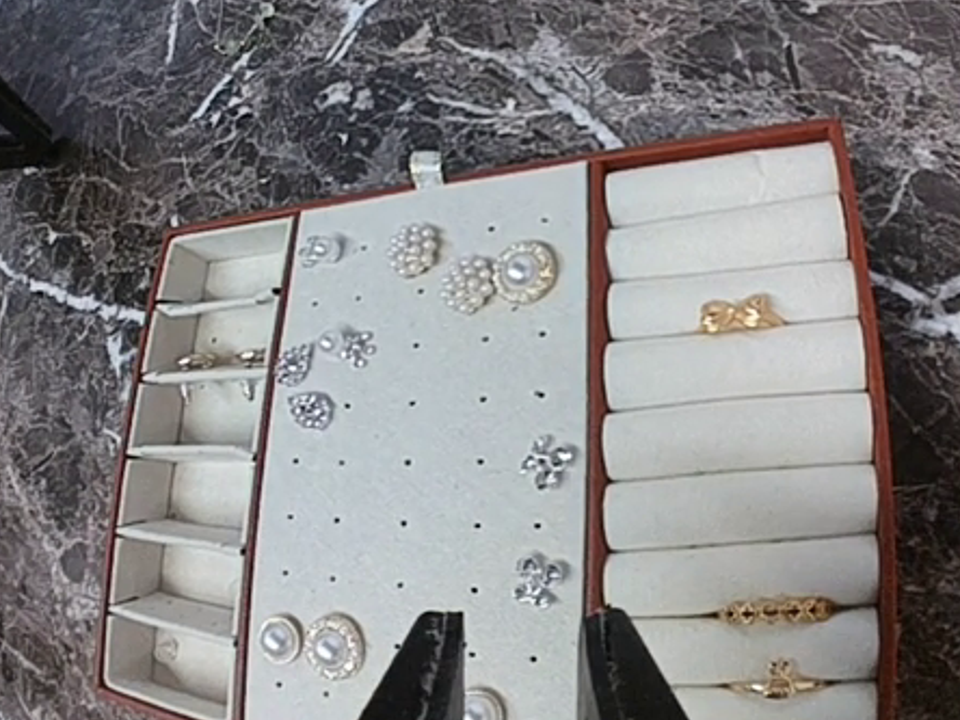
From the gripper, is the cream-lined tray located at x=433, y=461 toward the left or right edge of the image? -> Left.
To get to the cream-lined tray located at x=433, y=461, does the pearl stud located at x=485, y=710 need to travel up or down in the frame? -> Up.
